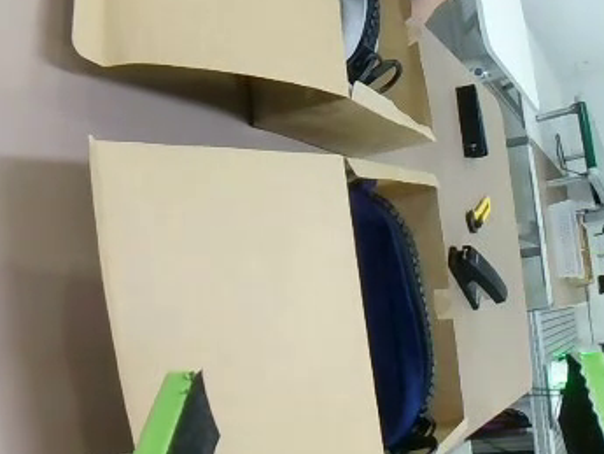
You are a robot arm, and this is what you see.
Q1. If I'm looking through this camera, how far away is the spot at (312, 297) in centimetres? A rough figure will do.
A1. About 37 cm.

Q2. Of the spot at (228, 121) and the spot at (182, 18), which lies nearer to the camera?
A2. The spot at (182, 18).

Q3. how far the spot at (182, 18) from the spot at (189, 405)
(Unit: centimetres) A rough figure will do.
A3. About 28 cm.

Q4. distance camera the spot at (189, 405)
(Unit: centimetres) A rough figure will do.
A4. About 13 cm.

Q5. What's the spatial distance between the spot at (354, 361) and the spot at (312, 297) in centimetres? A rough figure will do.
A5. About 6 cm.

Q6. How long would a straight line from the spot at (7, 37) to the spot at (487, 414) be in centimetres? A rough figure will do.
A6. About 81 cm.

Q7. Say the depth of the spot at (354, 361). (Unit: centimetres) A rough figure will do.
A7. About 40 cm.

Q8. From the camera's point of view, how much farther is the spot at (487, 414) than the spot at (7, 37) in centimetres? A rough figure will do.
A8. About 58 cm.

